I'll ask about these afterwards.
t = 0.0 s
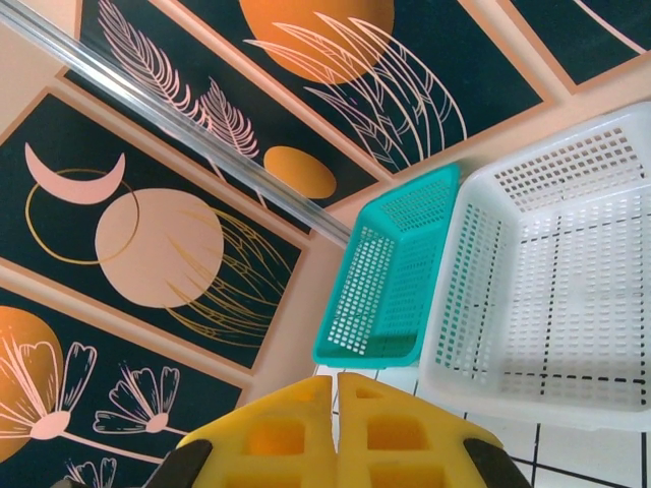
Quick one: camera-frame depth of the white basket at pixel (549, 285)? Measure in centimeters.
It's 52.5 centimeters away.
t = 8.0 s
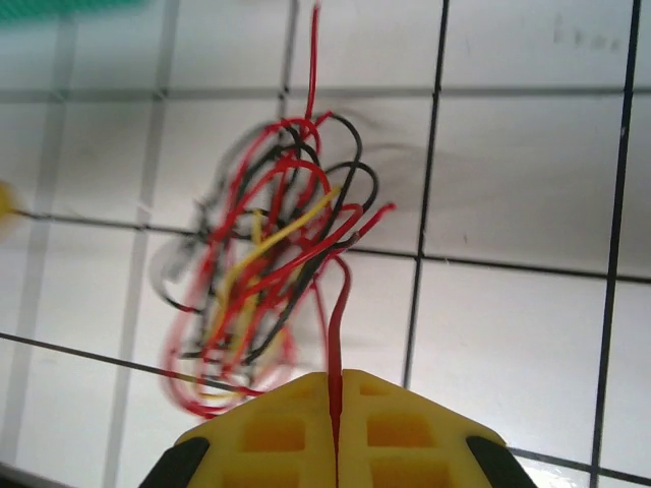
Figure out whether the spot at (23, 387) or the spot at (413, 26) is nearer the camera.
The spot at (413, 26) is closer to the camera.
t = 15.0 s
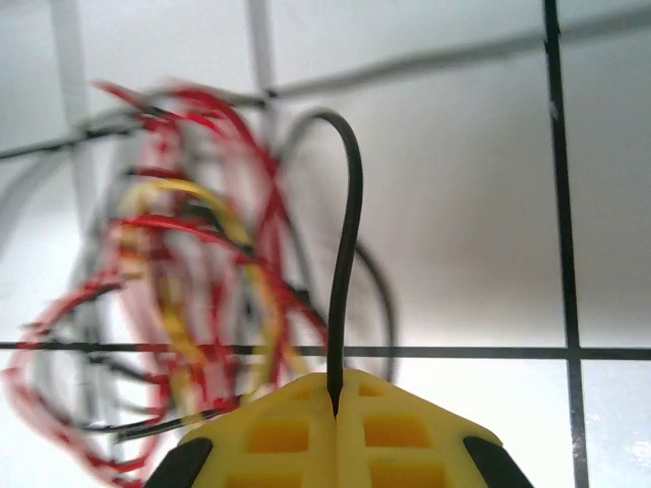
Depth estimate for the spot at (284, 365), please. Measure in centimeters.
Depth: 15.8 centimeters.
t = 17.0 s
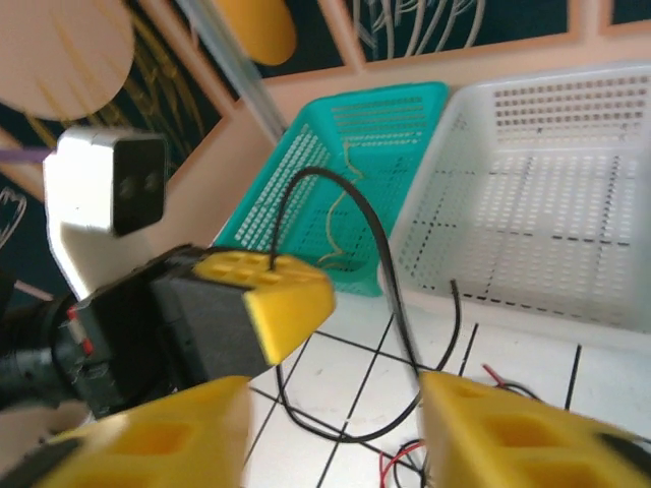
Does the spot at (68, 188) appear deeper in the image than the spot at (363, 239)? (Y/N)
N
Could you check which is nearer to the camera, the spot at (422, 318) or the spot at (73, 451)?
That's the spot at (73, 451).
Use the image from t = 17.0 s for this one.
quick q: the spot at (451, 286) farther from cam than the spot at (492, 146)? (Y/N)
N
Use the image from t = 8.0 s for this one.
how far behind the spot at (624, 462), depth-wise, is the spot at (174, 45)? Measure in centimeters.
The spot at (174, 45) sits 9.4 centimeters further back.
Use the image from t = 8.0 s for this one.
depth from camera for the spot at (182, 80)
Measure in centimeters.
The depth is 29.2 centimeters.
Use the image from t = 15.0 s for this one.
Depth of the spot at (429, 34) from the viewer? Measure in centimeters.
I'd estimate 13.6 centimeters.
